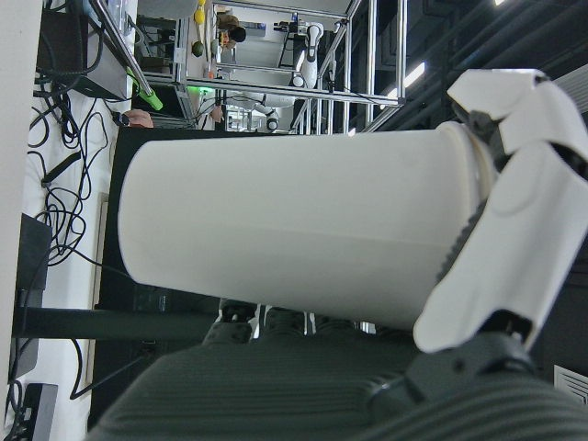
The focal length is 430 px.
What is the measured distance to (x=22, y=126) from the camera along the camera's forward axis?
0.392 m

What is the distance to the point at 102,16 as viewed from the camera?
58.3 cm

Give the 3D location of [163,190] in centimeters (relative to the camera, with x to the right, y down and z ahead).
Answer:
(-3.8, -0.9, 12.2)

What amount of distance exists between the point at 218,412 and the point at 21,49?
1.423 ft

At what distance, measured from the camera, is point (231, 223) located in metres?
0.115

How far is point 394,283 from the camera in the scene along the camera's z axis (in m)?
0.110

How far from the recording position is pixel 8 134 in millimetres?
370

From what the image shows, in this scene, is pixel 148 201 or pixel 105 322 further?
pixel 105 322

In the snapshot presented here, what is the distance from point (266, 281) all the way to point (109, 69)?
69.0cm

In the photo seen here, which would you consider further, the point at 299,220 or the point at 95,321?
the point at 95,321

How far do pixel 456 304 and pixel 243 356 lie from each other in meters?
0.043

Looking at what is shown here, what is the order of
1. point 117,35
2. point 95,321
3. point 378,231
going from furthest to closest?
point 117,35, point 95,321, point 378,231

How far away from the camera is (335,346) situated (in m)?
0.094

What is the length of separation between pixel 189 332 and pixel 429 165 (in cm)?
44.3

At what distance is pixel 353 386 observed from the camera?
77 millimetres

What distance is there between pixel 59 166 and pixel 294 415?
721 millimetres

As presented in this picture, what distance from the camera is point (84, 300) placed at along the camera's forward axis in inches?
32.49

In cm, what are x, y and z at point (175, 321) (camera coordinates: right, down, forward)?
(-13.9, 11.4, 49.6)

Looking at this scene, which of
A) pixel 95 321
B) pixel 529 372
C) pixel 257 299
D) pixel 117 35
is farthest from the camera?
pixel 117 35

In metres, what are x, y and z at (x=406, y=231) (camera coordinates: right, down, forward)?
(0.027, 0.002, 0.105)

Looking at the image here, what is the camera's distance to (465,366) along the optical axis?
0.224ft

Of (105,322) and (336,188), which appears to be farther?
(105,322)
